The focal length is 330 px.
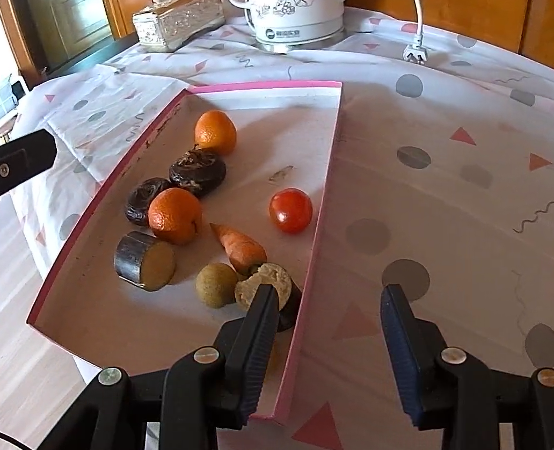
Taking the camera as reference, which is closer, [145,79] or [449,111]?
[449,111]

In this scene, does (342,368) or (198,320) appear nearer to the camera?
(342,368)

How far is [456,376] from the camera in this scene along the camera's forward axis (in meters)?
0.06

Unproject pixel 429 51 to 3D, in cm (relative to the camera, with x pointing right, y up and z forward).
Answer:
(22.2, 26.3, 40.9)

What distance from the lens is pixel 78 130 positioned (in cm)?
41.9

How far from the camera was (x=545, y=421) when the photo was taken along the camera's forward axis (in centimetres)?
4.3

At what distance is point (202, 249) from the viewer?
0.23m

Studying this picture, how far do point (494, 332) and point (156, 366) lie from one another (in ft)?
0.67

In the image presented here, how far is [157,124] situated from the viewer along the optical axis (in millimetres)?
318

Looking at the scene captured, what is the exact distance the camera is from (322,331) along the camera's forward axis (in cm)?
18.2

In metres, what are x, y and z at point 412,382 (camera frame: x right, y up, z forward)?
(0.032, -0.040, 0.070)

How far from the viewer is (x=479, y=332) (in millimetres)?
161

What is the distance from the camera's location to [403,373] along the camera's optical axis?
0.254 feet

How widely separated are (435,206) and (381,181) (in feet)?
0.15

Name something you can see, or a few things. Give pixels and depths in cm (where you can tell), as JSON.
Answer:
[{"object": "tomato", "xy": [290, 210], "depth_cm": 21.4}, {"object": "yellow-green fruit", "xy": [216, 284], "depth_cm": 18.6}, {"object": "cut dark cylinder", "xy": [143, 262], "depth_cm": 19.2}, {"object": "pink-rimmed tray", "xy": [325, 151]}, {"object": "cut brown fruit", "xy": [275, 275], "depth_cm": 17.9}, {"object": "patterned tablecloth", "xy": [523, 179], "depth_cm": 23.1}]

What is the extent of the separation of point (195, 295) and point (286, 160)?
137 mm

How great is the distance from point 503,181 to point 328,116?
0.18m

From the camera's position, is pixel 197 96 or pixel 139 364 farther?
pixel 197 96
